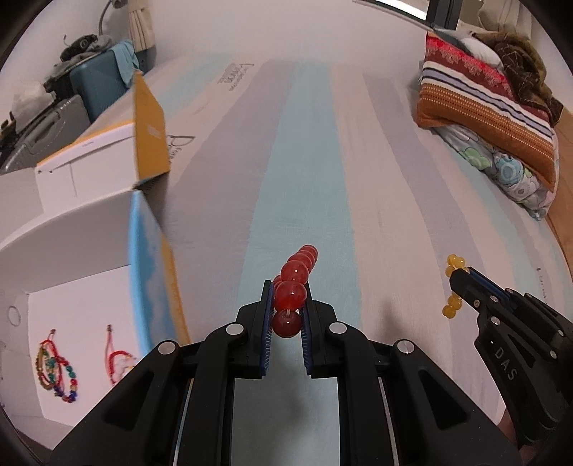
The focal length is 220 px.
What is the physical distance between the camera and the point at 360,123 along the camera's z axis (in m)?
0.553

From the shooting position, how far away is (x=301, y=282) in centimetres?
10.3

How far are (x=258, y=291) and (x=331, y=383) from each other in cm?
13.8

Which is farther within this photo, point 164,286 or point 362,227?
point 362,227

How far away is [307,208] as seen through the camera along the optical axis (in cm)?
33.8

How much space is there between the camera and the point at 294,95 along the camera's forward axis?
612mm

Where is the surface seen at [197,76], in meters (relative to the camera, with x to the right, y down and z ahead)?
(-0.344, -0.627, 0.654)

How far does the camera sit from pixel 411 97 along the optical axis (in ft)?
2.455

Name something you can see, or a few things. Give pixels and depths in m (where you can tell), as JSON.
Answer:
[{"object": "multicoloured bead bracelet", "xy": [57, 369]}, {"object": "open white box", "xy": [82, 251]}, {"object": "red cord bracelet", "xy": [116, 355]}, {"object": "striped bed sheet", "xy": [304, 143], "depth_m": 0.449}, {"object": "red bead bracelet", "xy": [292, 287]}]

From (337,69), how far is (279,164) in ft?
2.579

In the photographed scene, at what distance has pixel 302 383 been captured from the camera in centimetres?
19.9

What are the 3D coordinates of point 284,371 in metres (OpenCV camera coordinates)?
(0.000, 0.145, 0.205)

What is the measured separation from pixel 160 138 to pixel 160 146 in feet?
0.051

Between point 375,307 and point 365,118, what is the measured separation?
1.889 feet

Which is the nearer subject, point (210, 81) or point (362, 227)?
point (362, 227)

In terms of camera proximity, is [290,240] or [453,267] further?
[290,240]

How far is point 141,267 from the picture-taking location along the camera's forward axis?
140mm

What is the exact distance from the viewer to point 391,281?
10.83 inches
